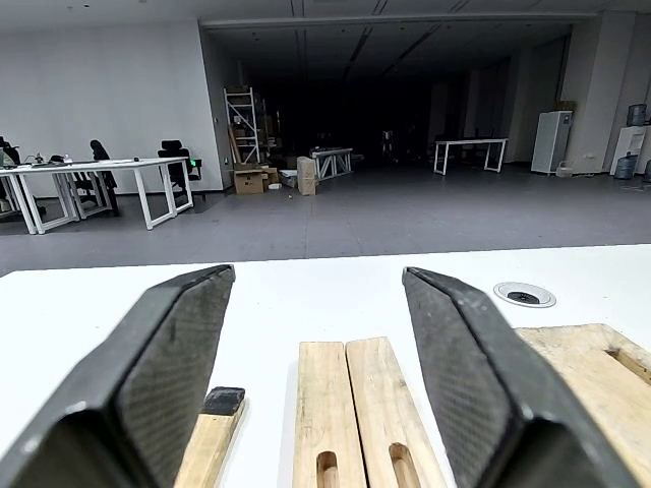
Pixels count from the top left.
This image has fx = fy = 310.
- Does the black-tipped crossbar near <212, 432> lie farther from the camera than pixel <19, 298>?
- no
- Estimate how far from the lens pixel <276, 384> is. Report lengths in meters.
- ~0.240 m
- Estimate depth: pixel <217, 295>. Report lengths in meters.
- ~0.087 m
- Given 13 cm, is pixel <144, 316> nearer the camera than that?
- yes
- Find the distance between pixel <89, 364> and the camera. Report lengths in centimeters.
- ~5.2 cm
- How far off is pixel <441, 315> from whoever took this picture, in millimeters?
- ~72 mm
